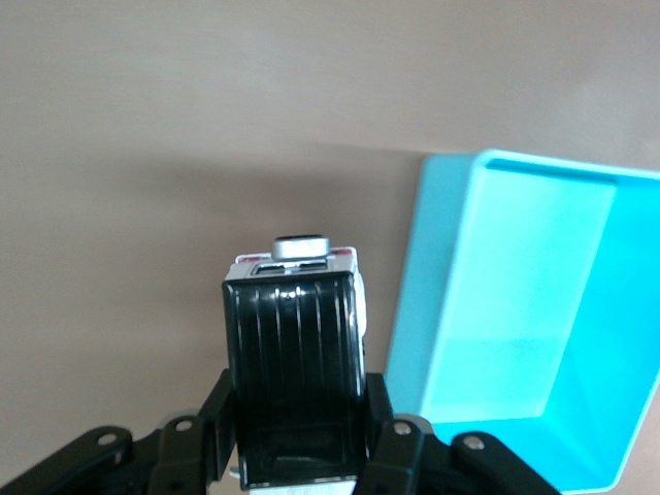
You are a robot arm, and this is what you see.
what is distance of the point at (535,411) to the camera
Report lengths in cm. ~48.8 centimetres
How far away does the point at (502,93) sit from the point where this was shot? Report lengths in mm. ~363 millimetres
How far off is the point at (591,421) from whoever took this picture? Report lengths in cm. ~43.0 centimetres
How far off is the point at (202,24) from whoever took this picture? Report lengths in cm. ~29.7 centimetres
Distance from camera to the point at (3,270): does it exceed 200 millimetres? yep
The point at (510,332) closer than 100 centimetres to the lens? yep
